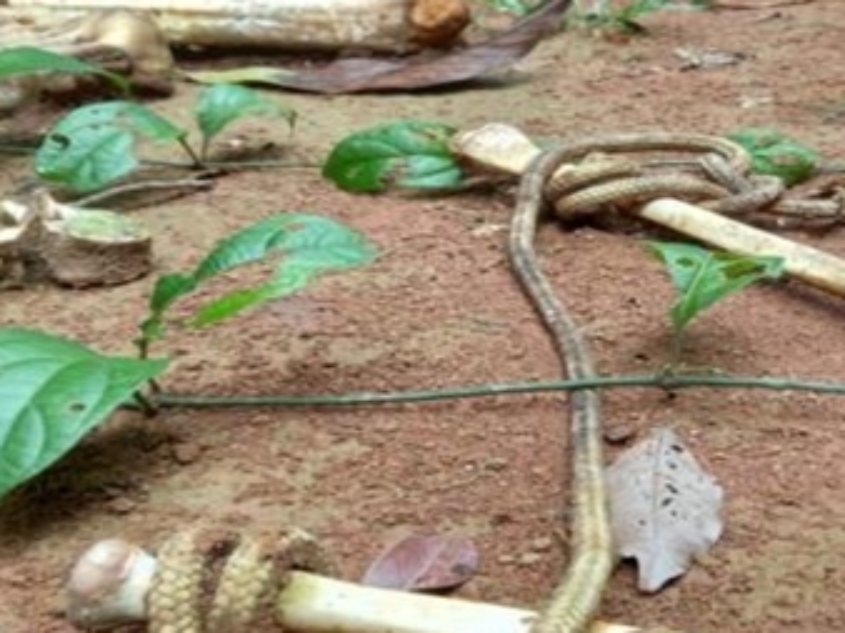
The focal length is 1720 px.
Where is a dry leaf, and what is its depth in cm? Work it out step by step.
Location: (663, 506)
Opposite edges: (656, 429), (668, 581)
Apparent size = sqrt((668 - 656)**2 + (581 - 429)**2) = 152 px
Physical size ~ 4.8 cm
Distance = focal length * physical size / apparent size = 1720 * 4.8 / 152 = 54.3 cm
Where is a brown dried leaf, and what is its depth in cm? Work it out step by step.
Location: (428, 61)
Opposite edges: (258, 81), (566, 23)
Apparent size = sqrt((566 - 258)**2 + (81 - 23)**2) = 313 px
Physical size ~ 18.2 cm
Distance = focal length * physical size / apparent size = 1720 * 18.2 / 313 = 100.0 cm
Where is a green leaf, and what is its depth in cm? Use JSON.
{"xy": [21, 409], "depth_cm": 52.7}
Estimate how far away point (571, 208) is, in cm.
76.0
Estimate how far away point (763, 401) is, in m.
0.615
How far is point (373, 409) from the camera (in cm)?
61.3
